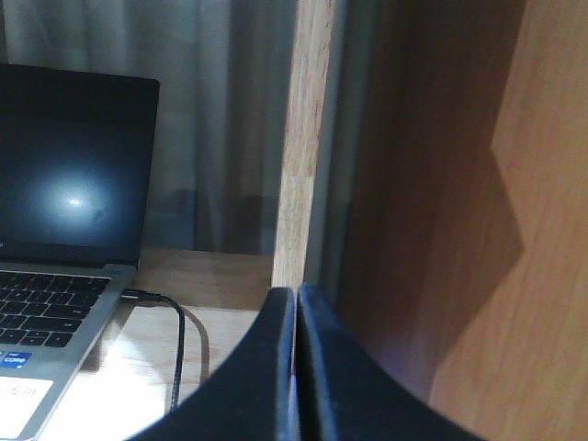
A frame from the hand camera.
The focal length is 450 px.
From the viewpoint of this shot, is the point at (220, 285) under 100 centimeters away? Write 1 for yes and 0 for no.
1

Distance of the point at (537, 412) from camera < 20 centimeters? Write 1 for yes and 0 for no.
0

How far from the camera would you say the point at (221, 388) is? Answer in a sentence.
The point at (221, 388) appears at a camera distance of 7.4 centimeters.

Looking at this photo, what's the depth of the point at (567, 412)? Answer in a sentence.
The estimated depth of the point at (567, 412) from the camera is 30.2 centimeters.

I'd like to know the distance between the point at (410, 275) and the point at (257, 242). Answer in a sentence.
A straight line from the point at (410, 275) to the point at (257, 242) would be 27.2 centimeters long.

